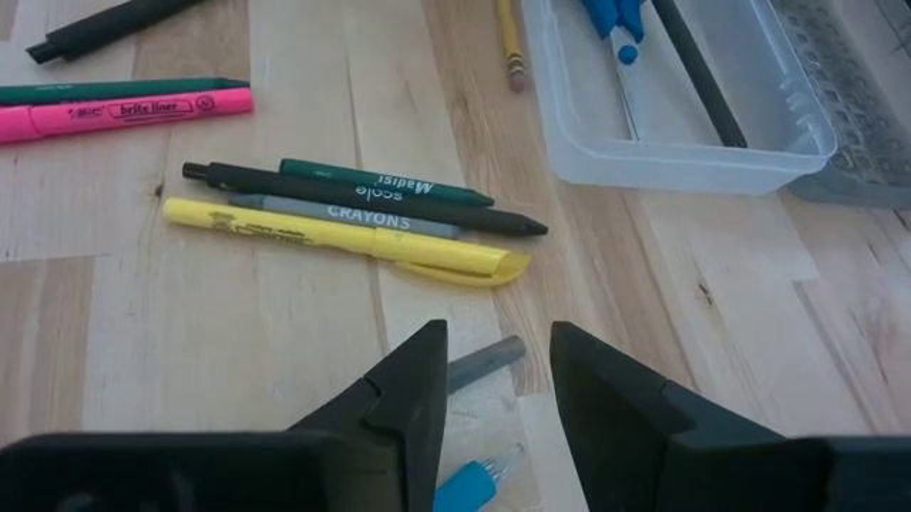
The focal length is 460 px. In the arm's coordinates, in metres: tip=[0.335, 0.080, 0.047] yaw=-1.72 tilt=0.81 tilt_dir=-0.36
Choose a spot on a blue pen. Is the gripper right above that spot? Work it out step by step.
Blue pen: pixel (477, 477)
Where the gripper would land: (447, 384)
Gap right in the picture: about 0.008 m
Gap up in the picture: about -0.030 m
Picture right, in the arm's axes = (cos(yaw), sin(yaw)) = (cos(-1.72), sin(-1.72)) = (-0.149, -0.989)
Picture up, in the arm's axes = (-sin(yaw), cos(yaw)) = (0.989, -0.149)
Move = gap right * picture right + gap up * picture up = 0.008 * (-0.149, -0.989) + (-0.030) * (0.989, -0.149) = (-0.031, -0.003) m
New position = tip + move = (0.335, 0.080) + (-0.031, -0.003) = (0.304, 0.077) m
Distance to move = sqrt((-0.031)^2 + (-0.003)^2) = 0.031 m
Lined up (within 0.02 m)? 0.031 >= 0.02, so no
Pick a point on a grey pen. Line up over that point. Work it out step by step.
Grey pen: pixel (484, 361)
Where the gripper would land: (447, 384)
Gap right in the picture: about 0.013 m
Gap up in the picture: about 0.008 m
Picture right, in the arm's axes = (cos(yaw), sin(yaw)) = (cos(-1.72), sin(-1.72)) = (-0.149, -0.989)
Picture up, in the arm's axes = (-sin(yaw), cos(yaw)) = (0.989, -0.149)
Move = gap right * picture right + gap up * picture up = 0.013 * (-0.149, -0.989) + 0.008 * (0.989, -0.149) = (0.006, -0.014) m
New position = tip + move = (0.335, 0.080) + (0.006, -0.014) = (0.341, 0.066) m
Distance to move = sqrt(0.006^2 + (-0.014)^2) = 0.015 m
Already lined up (within 0.02 m)? 0.015 < 0.02, so yes
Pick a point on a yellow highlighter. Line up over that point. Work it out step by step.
Yellow highlighter: pixel (343, 235)
Where the gripper would land: (447, 384)
Gap right in the picture: about -0.042 m
Gap up in the picture: about 0.052 m
Picture right, in the arm's axes = (cos(yaw), sin(yaw)) = (cos(-1.72), sin(-1.72)) = (-0.149, -0.989)
Picture up, in the arm's axes = (-sin(yaw), cos(yaw)) = (0.989, -0.149)
Move = gap right * picture right + gap up * picture up = -0.042 * (-0.149, -0.989) + 0.052 * (0.989, -0.149) = (0.058, 0.034) m
New position = tip + move = (0.335, 0.080) + (0.058, 0.034) = (0.393, 0.114) m
Distance to move = sqrt(0.058^2 + 0.034^2) = 0.067 m
Already lined up (within 0.02 m)? 0.067 >= 0.02, so no
